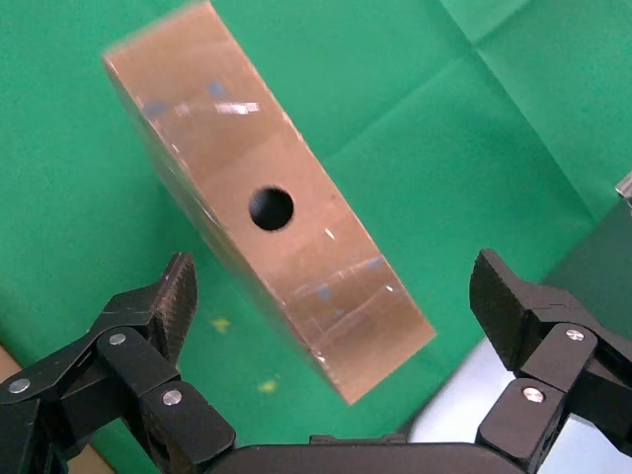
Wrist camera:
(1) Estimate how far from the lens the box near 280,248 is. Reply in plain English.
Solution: Measured from the camera, the box near 280,248 is 0.184m away.
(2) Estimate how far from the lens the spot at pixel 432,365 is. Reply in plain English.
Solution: Measured from the camera, the spot at pixel 432,365 is 0.481m away.
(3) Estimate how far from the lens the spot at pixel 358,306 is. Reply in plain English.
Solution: Measured from the camera, the spot at pixel 358,306 is 0.190m away.
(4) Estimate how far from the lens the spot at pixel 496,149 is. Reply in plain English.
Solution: Measured from the camera, the spot at pixel 496,149 is 0.507m away.
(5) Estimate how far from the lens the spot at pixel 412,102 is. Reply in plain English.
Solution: Measured from the camera, the spot at pixel 412,102 is 0.471m away.
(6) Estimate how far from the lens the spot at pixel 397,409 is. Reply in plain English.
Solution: Measured from the camera, the spot at pixel 397,409 is 0.468m away.
